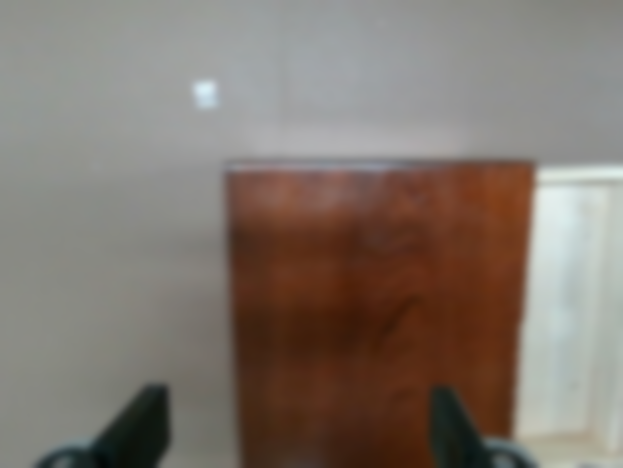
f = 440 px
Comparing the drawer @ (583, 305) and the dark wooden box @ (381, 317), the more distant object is the drawer.
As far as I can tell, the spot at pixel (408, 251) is 36.8 cm from the camera.
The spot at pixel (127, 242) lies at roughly 57.9 cm from the camera.
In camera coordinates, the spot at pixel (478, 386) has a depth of 39.3 cm.
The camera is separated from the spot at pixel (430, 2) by 52.3 cm.
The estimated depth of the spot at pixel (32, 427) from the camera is 63.0 cm.
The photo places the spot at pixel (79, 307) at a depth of 59.7 cm.
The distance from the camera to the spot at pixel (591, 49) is 53.3 cm.
